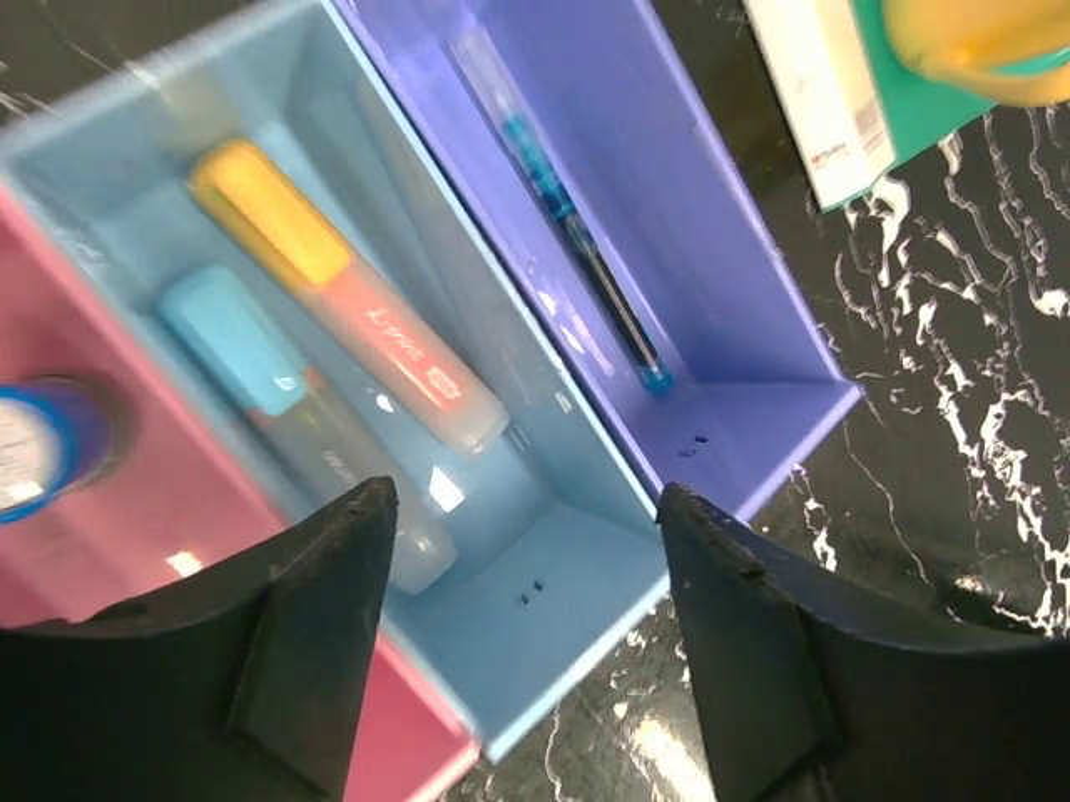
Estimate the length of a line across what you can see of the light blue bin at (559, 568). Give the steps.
Real span ≈ 16.7 cm
Opposite edges: (144, 63), (611, 646)
Apparent span = √((611 − 144)² + (646 − 63)²) = 747 px
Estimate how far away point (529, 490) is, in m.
0.236
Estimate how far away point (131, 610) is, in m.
0.071
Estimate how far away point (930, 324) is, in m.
0.322
